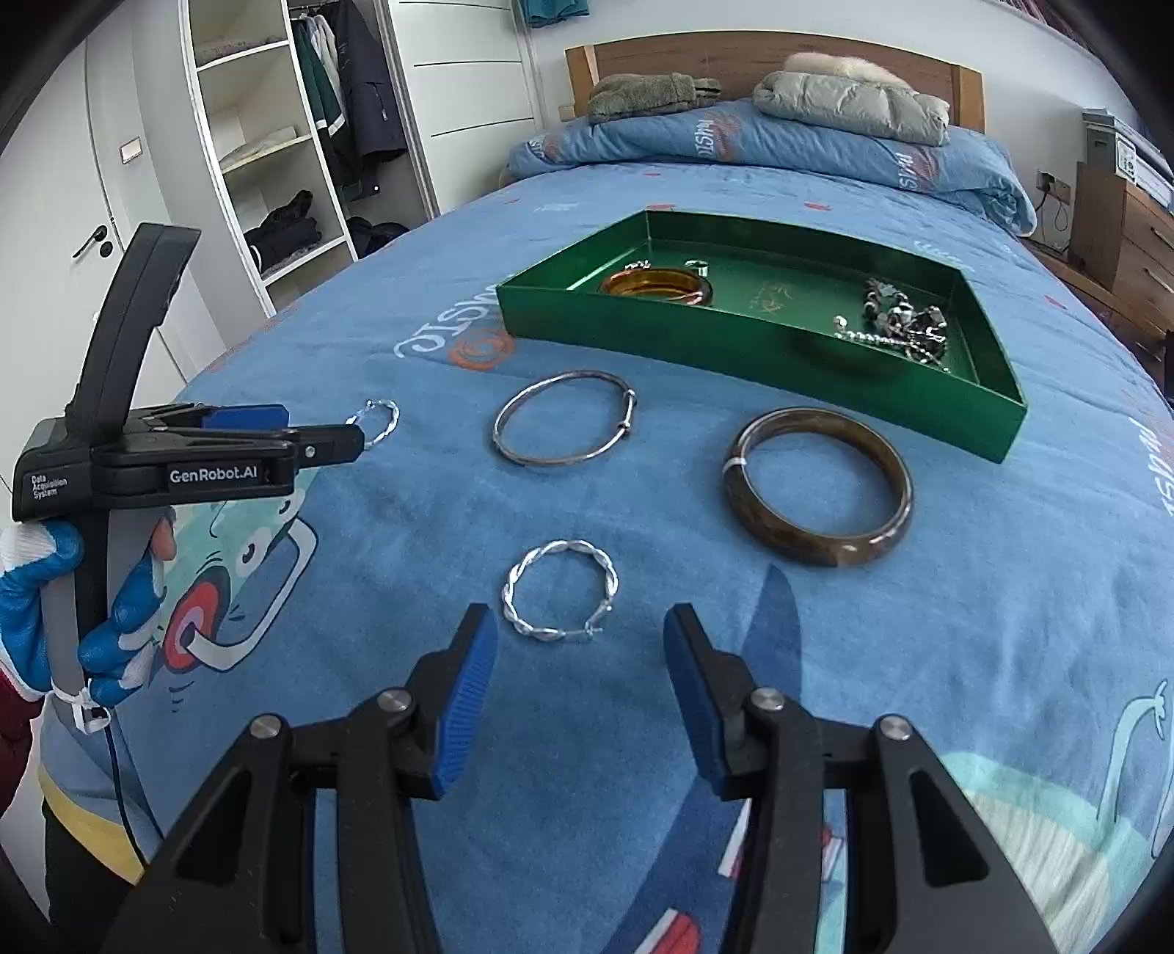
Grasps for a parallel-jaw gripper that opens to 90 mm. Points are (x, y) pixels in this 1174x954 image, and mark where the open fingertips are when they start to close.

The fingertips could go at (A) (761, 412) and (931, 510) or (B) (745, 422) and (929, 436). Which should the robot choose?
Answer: A

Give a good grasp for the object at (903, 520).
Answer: [[715, 451], [927, 518]]

